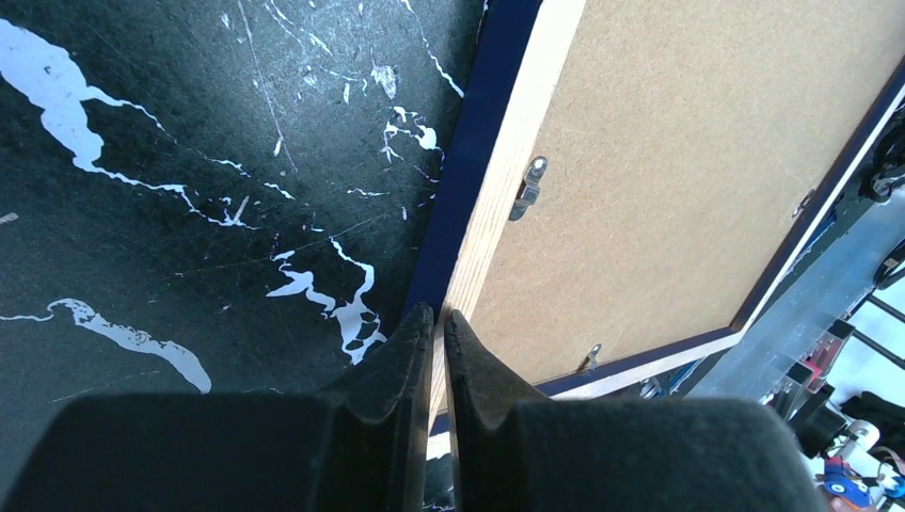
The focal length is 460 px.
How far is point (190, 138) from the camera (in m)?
0.10
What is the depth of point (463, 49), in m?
0.12
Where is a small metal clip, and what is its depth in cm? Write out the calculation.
Pixel: (533, 192)
Endpoints: (519, 218), (542, 156)
Span in pixels = √((542 − 519)² + (218 − 156)²) = 66 px
Physical span ≈ 2.2 cm
Distance from the camera = focal length × physical span / span in pixels = 460 × 2.2 / 66 = 15.3 cm
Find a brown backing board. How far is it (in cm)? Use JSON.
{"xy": [714, 95], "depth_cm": 18.9}
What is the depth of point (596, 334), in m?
0.25
